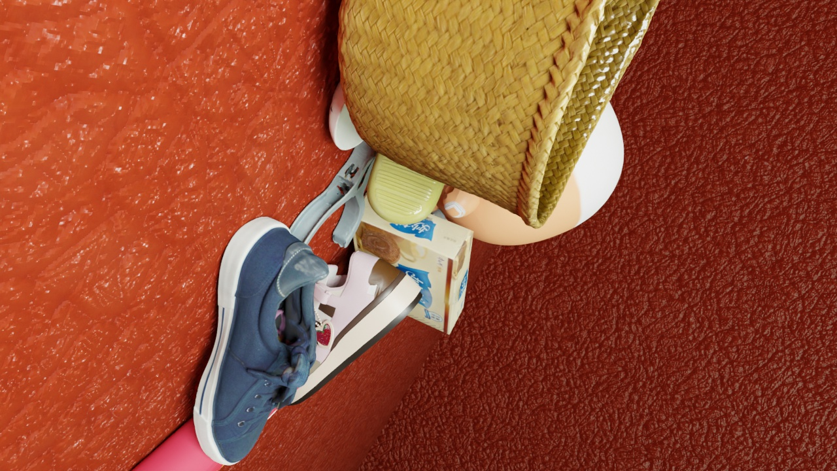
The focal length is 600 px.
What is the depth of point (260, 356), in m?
0.54
